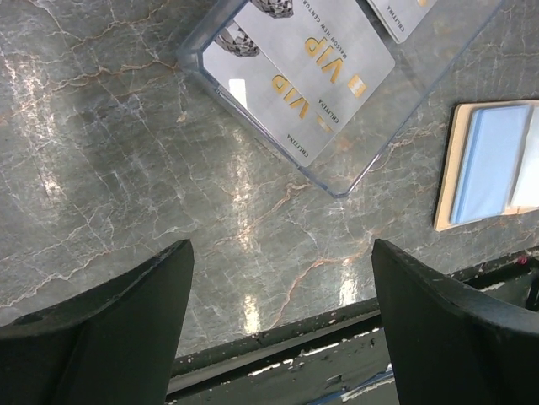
1. How far is the silvery VIP credit card located at (314,35) beyond where the jaws currently end, along the gripper axis in centimetres? Number only.
10.3
2. Test item: indicate whether the silvery VIP credit card located at (314,35) is located left or right of the gripper.
right
